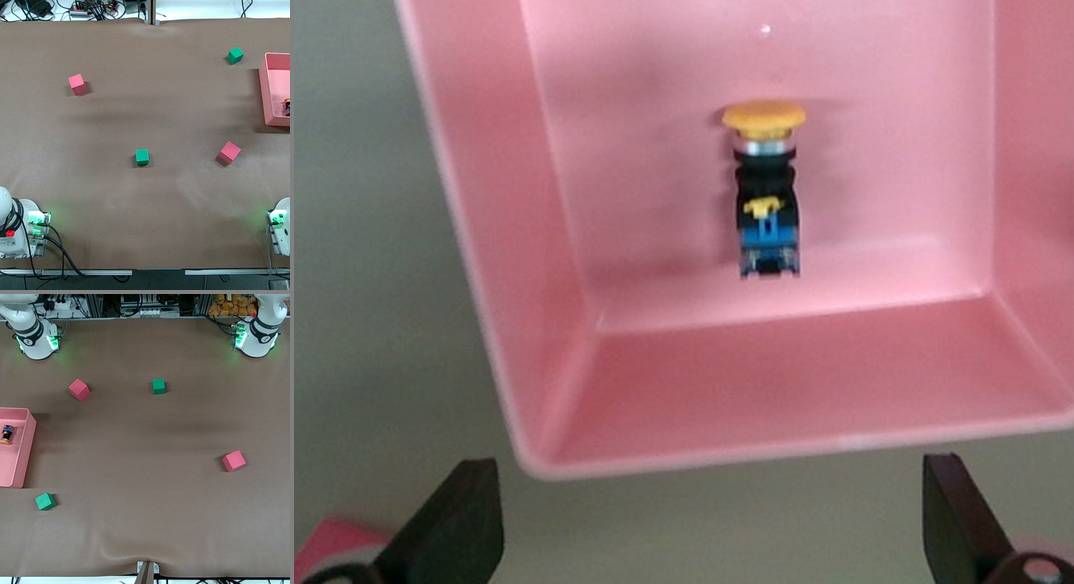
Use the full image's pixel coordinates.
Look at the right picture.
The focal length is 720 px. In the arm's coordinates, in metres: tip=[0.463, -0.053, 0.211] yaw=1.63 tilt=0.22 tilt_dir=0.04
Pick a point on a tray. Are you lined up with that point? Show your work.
Tray: pixel (506, 184)
Spot straight below the gripper: (733, 203)
Gap right in the picture ≈ -0.095 m
Gap up in the picture ≈ 0.019 m
Picture right, in the arm's axes = (cos(yaw), sin(yaw)) = (cos(1.63), sin(1.63)) = (-0.059, 0.998)
Picture up, in the arm's axes = (-sin(yaw), cos(yaw)) = (-0.998, -0.059)
Move = gap right * picture right + gap up * picture up = -0.095 * (-0.059, 0.998) + 0.019 * (-0.998, -0.059) = (-0.013, -0.096) m
New position = tip + move = (0.463, -0.053) + (-0.013, -0.096) = (0.450, -0.149) m
Length of the move = sqrt((-0.013)^2 + (-0.096)^2) = 0.097 m
Lined up (within 0.02 m)? 0.097 >= 0.02, so no
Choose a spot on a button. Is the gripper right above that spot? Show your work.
Button: pixel (760, 192)
Spot straight below the gripper: (733, 203)
Gap right in the picture ≈ 0.013 m
Gap up in the picture ≈ 0.006 m
Picture right, in the arm's axes = (cos(yaw), sin(yaw)) = (cos(1.63), sin(1.63)) = (-0.059, 0.998)
Picture up, in the arm's axes = (-sin(yaw), cos(yaw)) = (-0.998, -0.059)
Move = gap right * picture right + gap up * picture up = 0.013 * (-0.059, 0.998) + 0.006 * (-0.998, -0.059) = (-0.007, 0.013) m
New position = tip + move = (0.463, -0.053) + (-0.007, 0.013) = (0.456, -0.040) m
Length of the move = sqrt((-0.007)^2 + 0.013^2) = 0.015 m
Lined up (within 0.02 m)? 0.015 < 0.02, so yes
